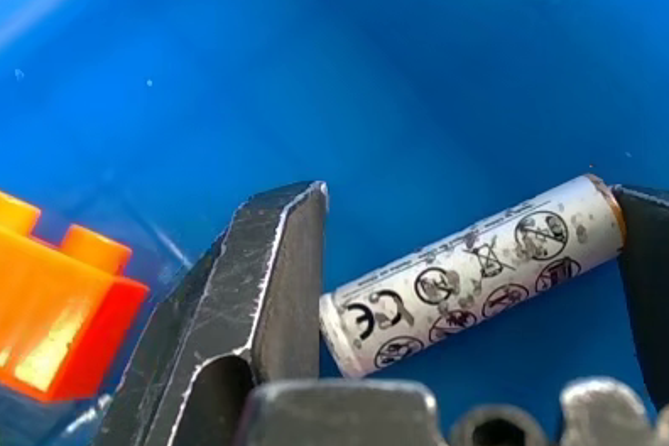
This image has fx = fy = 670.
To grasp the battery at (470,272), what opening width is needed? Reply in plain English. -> The width of the battery at (470,272) is 13 mm.
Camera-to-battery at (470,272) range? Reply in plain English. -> From the lens, the battery at (470,272) is about 101 mm away.
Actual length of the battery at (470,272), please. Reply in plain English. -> The physical length of the battery at (470,272) comes to roughly 50 mm.
